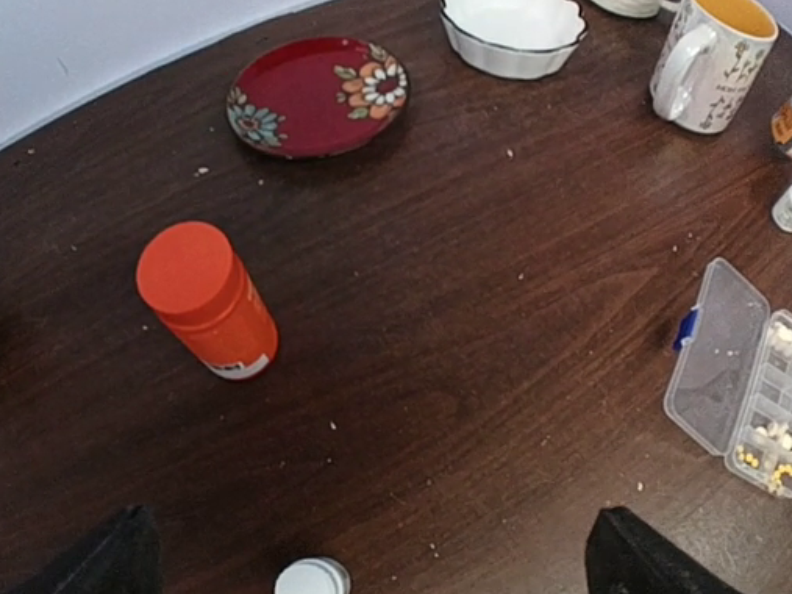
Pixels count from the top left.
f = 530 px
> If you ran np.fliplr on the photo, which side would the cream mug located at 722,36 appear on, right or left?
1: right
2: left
2
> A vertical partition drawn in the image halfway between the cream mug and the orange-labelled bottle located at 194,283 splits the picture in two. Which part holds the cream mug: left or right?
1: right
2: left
1
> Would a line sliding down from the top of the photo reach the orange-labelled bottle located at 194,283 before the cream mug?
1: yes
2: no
2
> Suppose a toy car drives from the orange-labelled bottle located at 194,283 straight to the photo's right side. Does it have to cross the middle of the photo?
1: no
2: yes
2
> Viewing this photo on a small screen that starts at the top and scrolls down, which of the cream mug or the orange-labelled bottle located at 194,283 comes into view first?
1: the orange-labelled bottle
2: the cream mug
2
